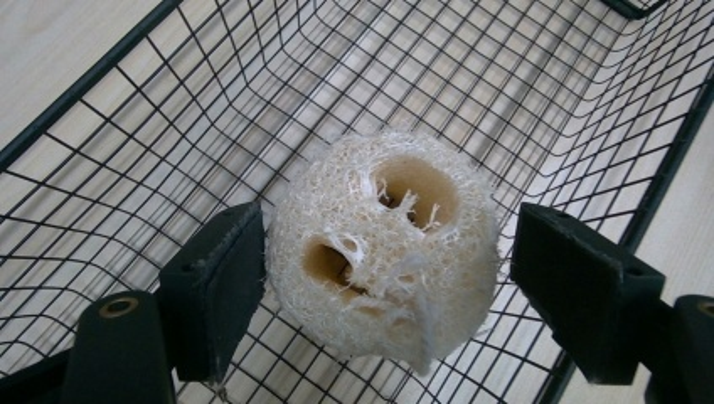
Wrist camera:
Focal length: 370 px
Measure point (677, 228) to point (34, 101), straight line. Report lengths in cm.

about 33 centimetres

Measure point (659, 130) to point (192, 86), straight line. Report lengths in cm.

about 25 centimetres

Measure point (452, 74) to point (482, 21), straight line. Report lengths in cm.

about 4 centimetres

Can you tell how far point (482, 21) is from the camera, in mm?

about 202 millimetres

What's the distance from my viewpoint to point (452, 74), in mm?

about 192 millimetres

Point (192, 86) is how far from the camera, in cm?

about 18 centimetres

